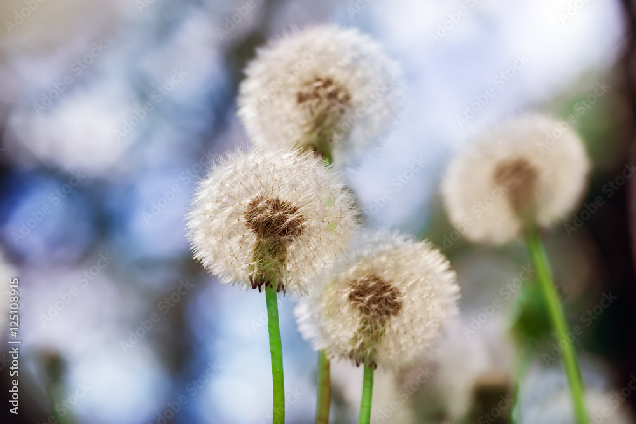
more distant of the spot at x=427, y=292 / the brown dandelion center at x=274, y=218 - The spot at x=427, y=292
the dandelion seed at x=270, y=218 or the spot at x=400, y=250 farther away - The spot at x=400, y=250
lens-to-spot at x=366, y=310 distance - 7 in
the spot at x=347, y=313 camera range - 7 in
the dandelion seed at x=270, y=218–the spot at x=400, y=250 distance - 2 in
